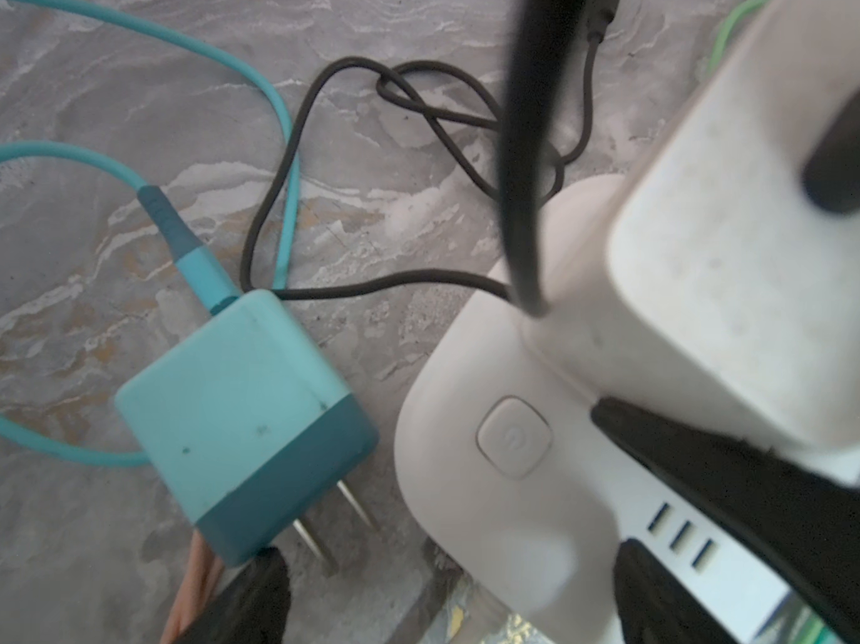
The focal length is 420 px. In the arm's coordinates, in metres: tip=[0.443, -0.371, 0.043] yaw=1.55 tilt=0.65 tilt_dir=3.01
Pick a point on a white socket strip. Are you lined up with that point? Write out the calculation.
White socket strip: at (509, 504)
Going straight down, the gripper lands at: (446, 564)
Gap right in the picture ≈ 0.015 m
Gap up in the picture ≈ 0.011 m
Picture right, in the arm's axes = (cos(yaw), sin(yaw)) = (cos(1.55), sin(1.55)) = (0.021, 1.000)
Picture up, in the arm's axes = (-sin(yaw), cos(yaw)) = (-1.000, 0.021)
Move = gap right × picture right + gap up × picture up = 0.015 × (0.021, 1.000) + 0.011 × (-1.000, 0.021) = (-0.011, 0.015) m
Target = tip + move = (0.443, -0.371) + (-0.011, 0.015) = (0.432, -0.356) m
Length of the move = √((-0.011)² + 0.015²) = 0.019 m
Lined up (within 0.02 m)? 0.019 < 0.02, so yes
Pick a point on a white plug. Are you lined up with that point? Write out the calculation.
White plug: at (771, 267)
Going straight down, the gripper lands at: (446, 564)
Gap right in the picture ≈ 0.037 m
Gap up in the picture ≈ 0.048 m
Picture right, in the arm's axes = (cos(yaw), sin(yaw)) = (cos(1.55), sin(1.55)) = (0.021, 1.000)
Picture up, in the arm's axes = (-sin(yaw), cos(yaw)) = (-1.000, 0.021)
Move = gap right × picture right + gap up × picture up = 0.037 × (0.021, 1.000) + 0.048 × (-1.000, 0.021) = (-0.047, 0.038) m
Target = tip + move = (0.443, -0.371) + (-0.047, 0.038) = (0.396, -0.333) m
Length of the move = √((-0.047)² + 0.038²) = 0.060 m
Lined up (within 0.02 m)? 0.060 ≥ 0.02, so no
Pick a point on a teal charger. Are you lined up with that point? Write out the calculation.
Teal charger: at (244, 421)
Going straight down, the gripper lands at: (446, 564)
Gap right in the picture ≈ -0.044 m
Gap up in the picture ≈ 0.030 m
Picture right, in the arm's axes = (cos(yaw), sin(yaw)) = (cos(1.55), sin(1.55)) = (0.021, 1.000)
Picture up, in the arm's axes = (-sin(yaw), cos(yaw)) = (-1.000, 0.021)
Move = gap right × picture right + gap up × picture up = -0.044 × (0.021, 1.000) + 0.030 × (-1.000, 0.021) = (-0.031, -0.043) m
Target = tip + move = (0.443, -0.371) + (-0.031, -0.043) = (0.412, -0.414) m
Length of the move = √((-0.031)² + (-0.043)²) = 0.053 m
Lined up (within 0.02 m)? 0.053 ≥ 0.02, so no
